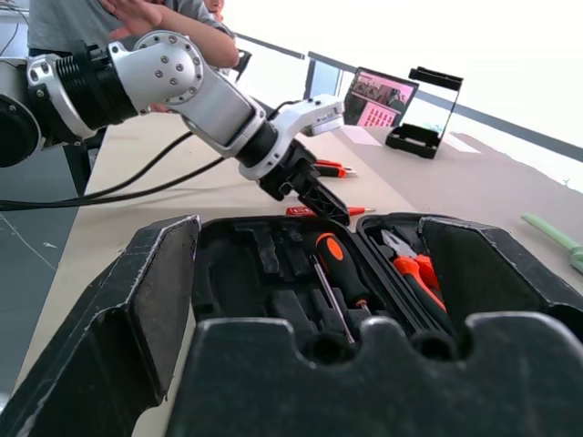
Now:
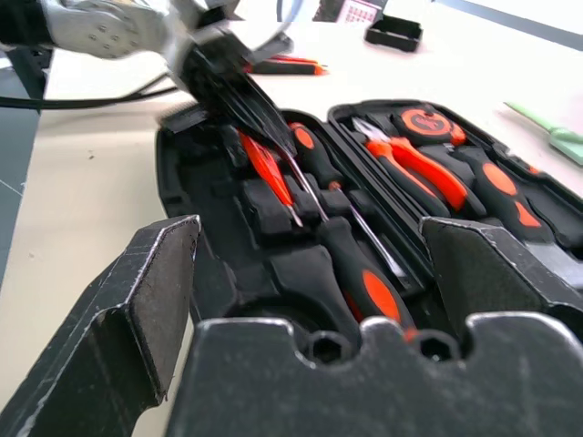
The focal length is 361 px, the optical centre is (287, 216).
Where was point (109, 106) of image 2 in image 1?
[148, 196]
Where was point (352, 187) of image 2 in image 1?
[378, 306]
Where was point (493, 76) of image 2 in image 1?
[509, 188]
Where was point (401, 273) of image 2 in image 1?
hidden
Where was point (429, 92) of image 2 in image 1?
[449, 204]
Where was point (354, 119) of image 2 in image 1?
[383, 232]
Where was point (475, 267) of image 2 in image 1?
on the gripper
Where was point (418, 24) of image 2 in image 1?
[437, 133]
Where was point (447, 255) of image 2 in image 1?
on the gripper
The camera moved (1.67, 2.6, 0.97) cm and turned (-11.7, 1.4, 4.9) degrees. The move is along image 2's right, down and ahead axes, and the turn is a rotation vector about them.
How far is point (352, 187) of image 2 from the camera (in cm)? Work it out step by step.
Match in image 1: (378, 306)
Lens distortion: small
Without the rotation = (378, 306) rotated by (11.7, -1.4, -4.9) degrees = (370, 223)
Disparity in y = 223 − 187 = 36 px
Pixels from centre = 223 − 216 = 7 px
Depth = (focal length × move down − pixels from centre × move ahead) ÷ disparity = (361 × 2.6 − 7 × 0.97) ÷ 36 = (938.6 − 6.79) ÷ 36 = 931.81 ÷ 36 = 25.9 cm
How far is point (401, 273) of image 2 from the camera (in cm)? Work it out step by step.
Match in image 1: hidden, so can't triangulate
Estimated depth ≈ 21.1 cm
